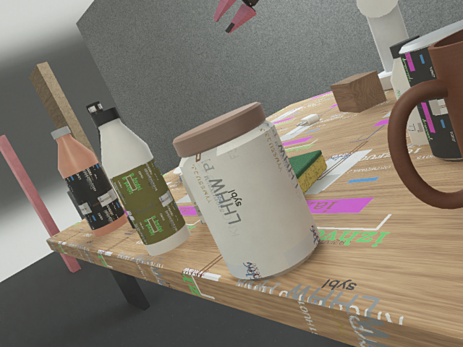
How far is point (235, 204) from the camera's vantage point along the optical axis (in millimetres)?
261

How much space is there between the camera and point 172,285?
0.40 meters

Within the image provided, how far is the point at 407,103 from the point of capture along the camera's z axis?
0.21m

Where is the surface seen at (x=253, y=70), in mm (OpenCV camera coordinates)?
(200, -935, 3421)

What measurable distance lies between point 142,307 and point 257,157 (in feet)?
6.31

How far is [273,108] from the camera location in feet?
11.37

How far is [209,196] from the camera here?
26.8 cm

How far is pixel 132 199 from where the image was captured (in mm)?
424

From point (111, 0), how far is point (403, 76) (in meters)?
4.65

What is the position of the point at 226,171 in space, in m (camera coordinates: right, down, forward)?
(-0.003, -0.001, 0.256)

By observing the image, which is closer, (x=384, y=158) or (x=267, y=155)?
(x=267, y=155)

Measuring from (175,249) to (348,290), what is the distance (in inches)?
9.65

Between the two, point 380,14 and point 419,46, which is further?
point 380,14

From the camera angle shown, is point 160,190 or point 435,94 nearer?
point 435,94

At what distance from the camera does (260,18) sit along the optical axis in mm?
3137

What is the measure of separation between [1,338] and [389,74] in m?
2.83

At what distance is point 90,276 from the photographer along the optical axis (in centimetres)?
293.8
